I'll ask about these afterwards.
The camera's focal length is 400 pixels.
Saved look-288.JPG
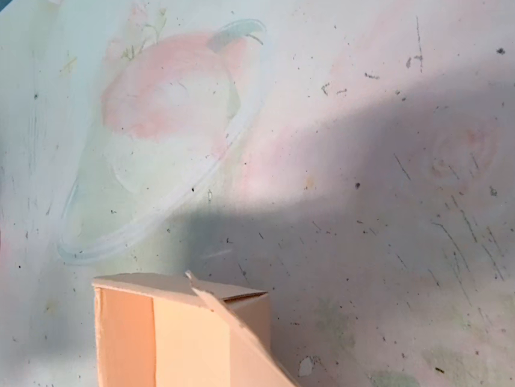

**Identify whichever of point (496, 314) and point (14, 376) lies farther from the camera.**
Point (14, 376), it's more distant.

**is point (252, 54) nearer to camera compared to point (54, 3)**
yes

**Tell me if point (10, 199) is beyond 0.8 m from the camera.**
no

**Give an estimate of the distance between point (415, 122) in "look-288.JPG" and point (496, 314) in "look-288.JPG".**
Around 0.106 m.

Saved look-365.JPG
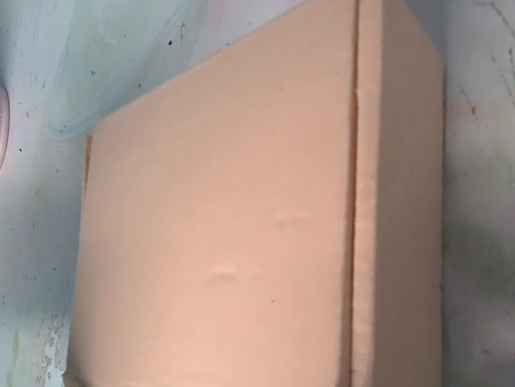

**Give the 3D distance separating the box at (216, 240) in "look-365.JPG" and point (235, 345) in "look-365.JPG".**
Close to 0.029 m.

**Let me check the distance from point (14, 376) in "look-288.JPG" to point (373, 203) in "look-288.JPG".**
Estimated: 0.419 m.

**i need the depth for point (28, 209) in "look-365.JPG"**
0.414 m.

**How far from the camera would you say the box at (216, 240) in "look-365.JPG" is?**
Estimated at 0.119 m.

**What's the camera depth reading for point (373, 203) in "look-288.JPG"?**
Roughly 0.232 m from the viewpoint.

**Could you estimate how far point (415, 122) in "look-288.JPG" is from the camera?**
Its depth is about 0.227 m.

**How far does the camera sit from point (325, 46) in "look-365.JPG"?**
Around 0.103 m.

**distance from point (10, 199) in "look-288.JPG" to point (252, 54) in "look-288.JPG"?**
0.342 m or so.

